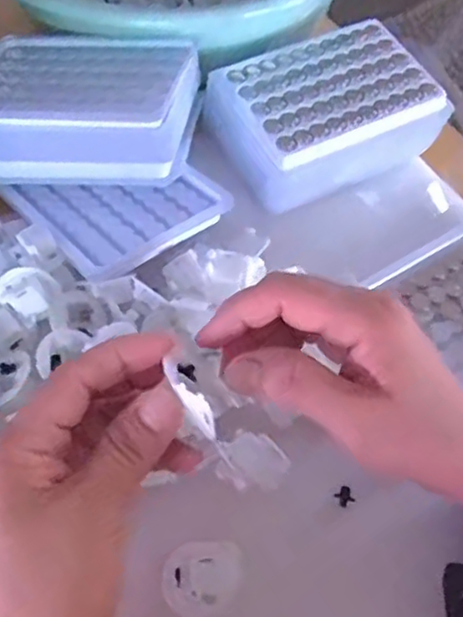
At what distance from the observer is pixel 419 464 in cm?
25.9

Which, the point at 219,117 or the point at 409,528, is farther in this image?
the point at 219,117

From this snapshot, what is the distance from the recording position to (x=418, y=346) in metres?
0.258

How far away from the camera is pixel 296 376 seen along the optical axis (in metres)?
0.257

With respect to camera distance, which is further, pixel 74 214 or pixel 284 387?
pixel 74 214

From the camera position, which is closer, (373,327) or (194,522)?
(373,327)

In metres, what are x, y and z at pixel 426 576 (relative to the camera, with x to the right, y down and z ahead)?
(0.094, 0.130, 0.307)

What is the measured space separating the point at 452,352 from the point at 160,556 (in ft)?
0.621

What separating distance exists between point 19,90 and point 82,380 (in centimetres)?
21.2

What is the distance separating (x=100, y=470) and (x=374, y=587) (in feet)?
0.519

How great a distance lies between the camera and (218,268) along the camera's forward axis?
1.201 feet

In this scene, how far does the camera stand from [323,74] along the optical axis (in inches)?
16.15

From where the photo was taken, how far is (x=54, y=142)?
1.226 feet

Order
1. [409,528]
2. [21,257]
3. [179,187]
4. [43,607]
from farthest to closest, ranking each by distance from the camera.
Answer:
1. [179,187]
2. [21,257]
3. [409,528]
4. [43,607]

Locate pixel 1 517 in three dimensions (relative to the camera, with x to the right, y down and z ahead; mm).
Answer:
(-79, 72, 225)

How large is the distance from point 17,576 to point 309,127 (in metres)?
0.287

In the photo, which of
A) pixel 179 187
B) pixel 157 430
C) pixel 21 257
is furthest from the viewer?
pixel 179 187

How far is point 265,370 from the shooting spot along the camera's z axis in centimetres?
25.9

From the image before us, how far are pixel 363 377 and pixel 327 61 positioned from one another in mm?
243

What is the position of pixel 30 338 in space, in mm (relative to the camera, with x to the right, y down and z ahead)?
(-109, 16, 359)

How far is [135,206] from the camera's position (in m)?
0.391

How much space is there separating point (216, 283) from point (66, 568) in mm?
180

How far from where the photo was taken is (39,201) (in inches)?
15.72
